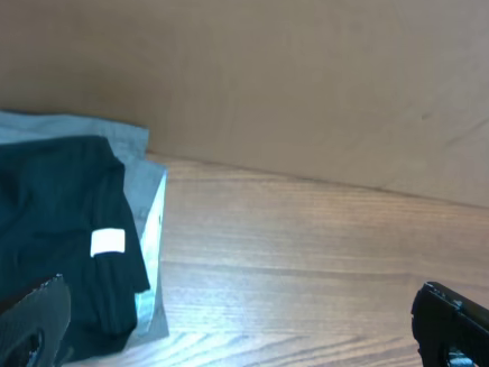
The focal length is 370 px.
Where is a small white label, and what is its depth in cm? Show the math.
Position in the image: (109, 237)
Edges: (91, 242), (125, 242)
Apparent span = 125 − 91 = 34 px
Physical span ≈ 3.4 cm
Depth = focal length × physical span ÷ apparent span = 370 × 3.4 ÷ 34 = 37.0 cm
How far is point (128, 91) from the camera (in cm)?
41.8
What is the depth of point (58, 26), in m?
0.331
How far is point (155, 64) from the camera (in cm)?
38.0
